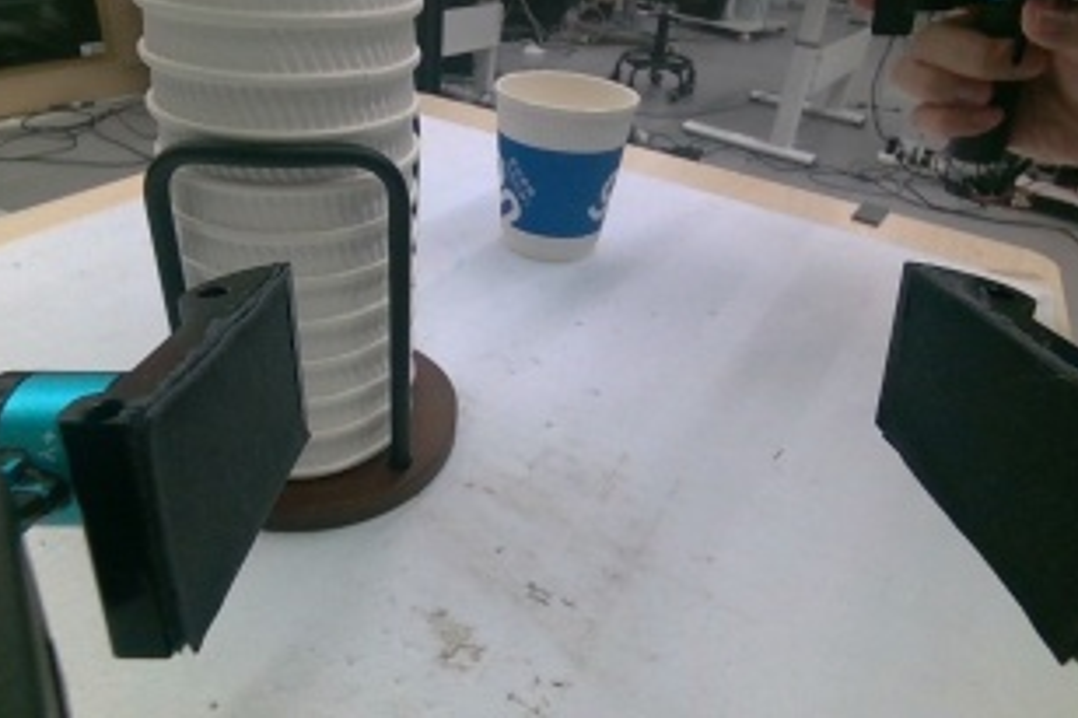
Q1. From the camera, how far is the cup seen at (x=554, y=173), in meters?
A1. 0.40 m

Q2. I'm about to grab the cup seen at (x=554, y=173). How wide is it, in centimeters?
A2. 6 cm

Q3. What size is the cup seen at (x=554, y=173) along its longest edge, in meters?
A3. 0.11 m

